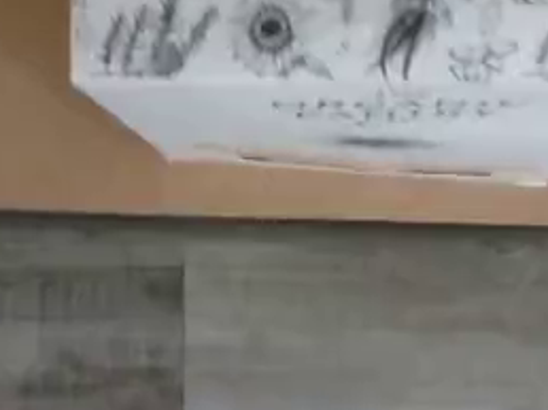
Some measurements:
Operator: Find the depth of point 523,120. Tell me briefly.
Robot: The range from the camera to point 523,120 is 10.2 inches.
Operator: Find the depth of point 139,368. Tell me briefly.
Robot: The range from the camera to point 139,368 is 18.7 inches.
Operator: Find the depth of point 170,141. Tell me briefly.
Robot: The range from the camera to point 170,141 is 13.1 inches.
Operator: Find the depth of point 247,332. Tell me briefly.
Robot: The range from the camera to point 247,332 is 18.7 inches.
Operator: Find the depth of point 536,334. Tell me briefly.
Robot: The range from the camera to point 536,334 is 18.6 inches.
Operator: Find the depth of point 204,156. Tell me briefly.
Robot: The range from the camera to point 204,156 is 14.8 inches.
